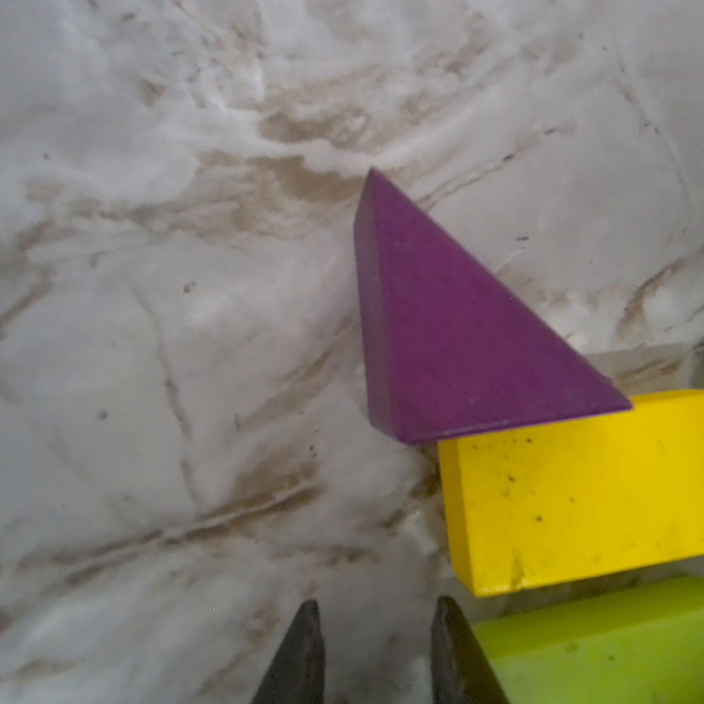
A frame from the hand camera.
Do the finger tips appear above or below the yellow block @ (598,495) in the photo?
below
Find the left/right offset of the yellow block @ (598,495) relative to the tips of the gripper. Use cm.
4 cm right
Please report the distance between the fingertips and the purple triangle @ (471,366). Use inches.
2 in
